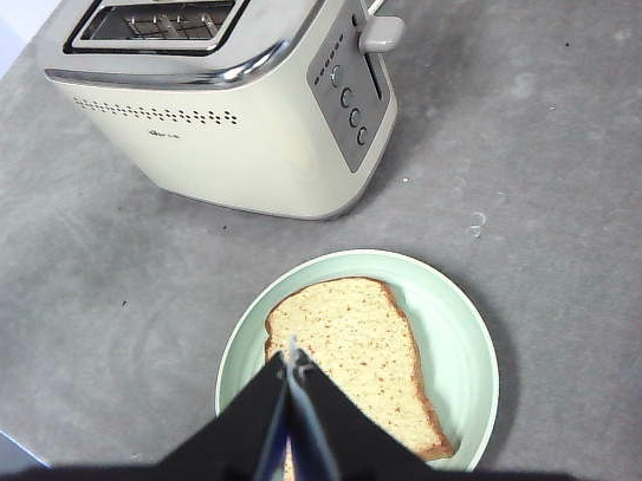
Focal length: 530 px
> Width of the grey lever please. [inches] Just the number.
1.1
